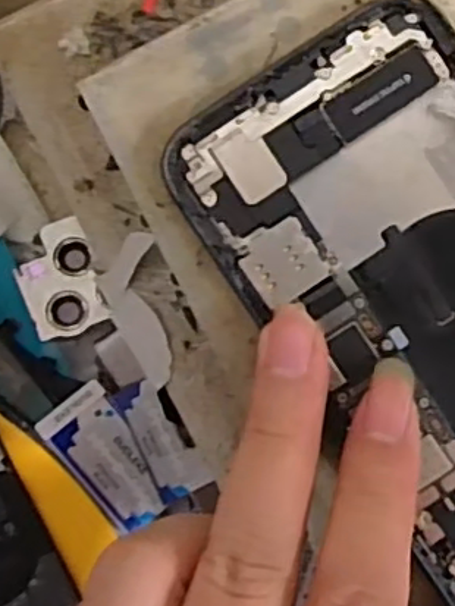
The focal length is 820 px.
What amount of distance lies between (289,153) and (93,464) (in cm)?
16.1

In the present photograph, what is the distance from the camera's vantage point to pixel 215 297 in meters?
0.197

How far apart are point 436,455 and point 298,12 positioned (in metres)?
0.110

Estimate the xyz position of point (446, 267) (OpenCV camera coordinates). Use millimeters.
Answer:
(53, -8, 191)

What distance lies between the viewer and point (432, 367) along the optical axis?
0.630 feet

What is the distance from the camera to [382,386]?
18.1cm

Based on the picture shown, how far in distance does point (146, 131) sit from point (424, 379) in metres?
0.088

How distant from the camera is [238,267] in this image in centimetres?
18.9

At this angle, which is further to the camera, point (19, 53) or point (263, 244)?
point (19, 53)

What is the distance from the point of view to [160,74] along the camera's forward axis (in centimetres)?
19.5

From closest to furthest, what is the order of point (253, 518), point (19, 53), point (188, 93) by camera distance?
1. point (253, 518)
2. point (188, 93)
3. point (19, 53)

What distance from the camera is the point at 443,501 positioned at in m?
0.190

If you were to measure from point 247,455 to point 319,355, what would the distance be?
26mm

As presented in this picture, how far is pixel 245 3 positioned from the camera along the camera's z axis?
19.1 centimetres

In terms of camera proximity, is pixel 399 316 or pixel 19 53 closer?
pixel 399 316

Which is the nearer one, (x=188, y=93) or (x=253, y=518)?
(x=253, y=518)

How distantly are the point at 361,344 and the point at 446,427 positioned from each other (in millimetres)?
29

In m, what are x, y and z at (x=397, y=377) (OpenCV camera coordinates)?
(0.038, 0.017, 0.182)

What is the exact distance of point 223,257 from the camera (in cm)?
18.9

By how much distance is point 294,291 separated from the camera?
0.618ft

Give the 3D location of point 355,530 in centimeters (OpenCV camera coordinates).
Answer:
(2.7, 4.7, 16.8)

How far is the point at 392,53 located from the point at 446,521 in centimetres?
11.1

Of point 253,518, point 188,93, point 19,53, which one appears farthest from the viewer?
point 19,53
